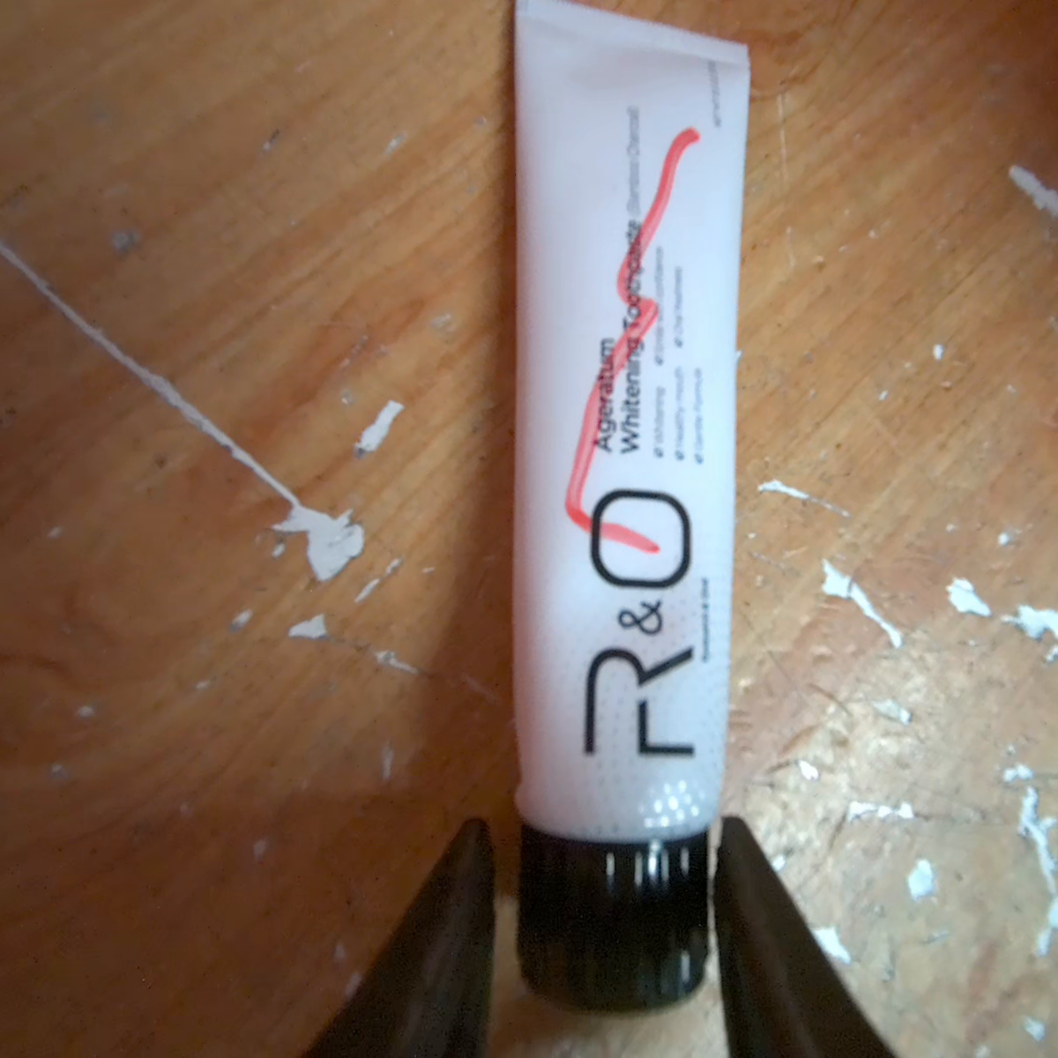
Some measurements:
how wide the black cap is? 27 millimetres
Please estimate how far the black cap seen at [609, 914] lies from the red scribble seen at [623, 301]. 84 millimetres
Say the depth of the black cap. 79 millimetres
